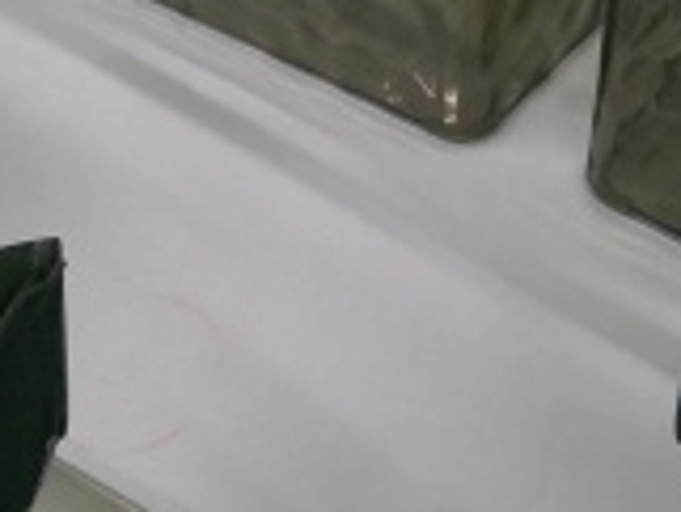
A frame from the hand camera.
Who is nearer to the camera, the spot at column 6, row 476 or the spot at column 661, row 446?
the spot at column 6, row 476
Distance of the spot at column 513, row 268 from the lens (millimeters)? Roughly is fine. Say it as you would aloud.
two hundred two millimetres
What's the camera's distance to the spot at column 615, row 23 (millimeters)? Roughly is fine. Say it as you would aloud.
one hundred seventy-seven millimetres
What's the depth to the spot at column 40, row 205 (millimeters)? Roughly is fine. Say it as you would aloud.
two hundred twenty-eight millimetres
Say the depth of the spot at column 488, row 497. In millimeters, please. Roughly is fine. Say it as you would aloud.
one hundred seventy millimetres
If you measured straight from the spot at column 488, row 497 to the spot at column 661, row 446 with a ruler, what would you get (millimeters)? Roughly is fine. Say it as you would aloud.
thirty-three millimetres
Depth to the spot at column 568, row 344, please. In millimeters, please. Roughly is fine. Say it as you would aloud.
one hundred eighty-eight millimetres
